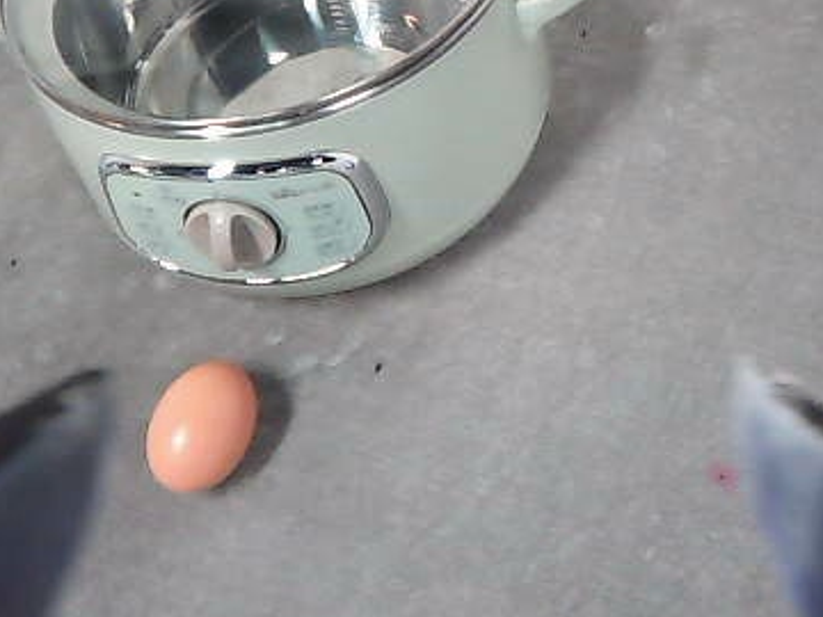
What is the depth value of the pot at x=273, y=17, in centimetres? 57.6 centimetres.
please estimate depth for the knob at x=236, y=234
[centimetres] 41.8 centimetres.
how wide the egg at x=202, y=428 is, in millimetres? 43 millimetres.
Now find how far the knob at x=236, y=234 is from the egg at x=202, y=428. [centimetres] 8.3 centimetres.
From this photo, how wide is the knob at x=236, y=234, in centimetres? 3.8 centimetres.
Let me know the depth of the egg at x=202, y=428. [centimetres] 42.8 centimetres.
